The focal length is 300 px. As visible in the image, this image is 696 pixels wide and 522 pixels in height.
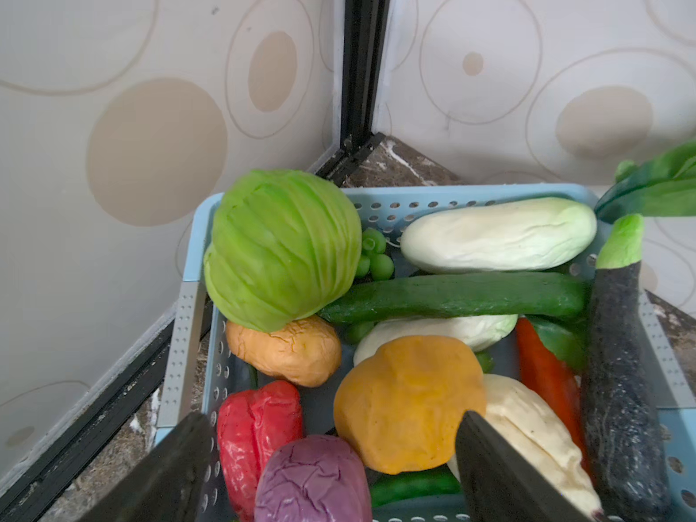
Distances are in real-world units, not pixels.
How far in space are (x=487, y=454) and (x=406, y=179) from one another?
28.8 centimetres

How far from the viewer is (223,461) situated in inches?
6.65

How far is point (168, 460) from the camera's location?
0.069 m

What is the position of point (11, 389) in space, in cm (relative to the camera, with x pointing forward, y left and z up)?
(20.0, 24.4, -8.7)

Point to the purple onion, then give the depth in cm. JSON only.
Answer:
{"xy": [311, 480], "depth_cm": 12.9}

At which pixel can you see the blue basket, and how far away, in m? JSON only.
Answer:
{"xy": [415, 192], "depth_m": 0.224}

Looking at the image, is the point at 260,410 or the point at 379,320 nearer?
the point at 260,410

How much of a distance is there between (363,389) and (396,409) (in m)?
0.020

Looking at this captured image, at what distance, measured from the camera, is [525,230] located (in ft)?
0.684

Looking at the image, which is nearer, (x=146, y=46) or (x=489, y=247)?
(x=146, y=46)

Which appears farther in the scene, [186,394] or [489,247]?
[489,247]

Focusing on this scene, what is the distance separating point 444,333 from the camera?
0.216 metres

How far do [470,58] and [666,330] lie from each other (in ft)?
0.949

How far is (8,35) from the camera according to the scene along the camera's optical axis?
0.116 m

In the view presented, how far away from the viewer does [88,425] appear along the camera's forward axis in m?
0.264

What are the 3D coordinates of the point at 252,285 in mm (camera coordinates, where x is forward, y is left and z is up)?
(144, 47, -12)

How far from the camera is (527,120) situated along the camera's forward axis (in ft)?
0.909

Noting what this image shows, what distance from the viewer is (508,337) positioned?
0.259 meters

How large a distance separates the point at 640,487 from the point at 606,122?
23.2 centimetres
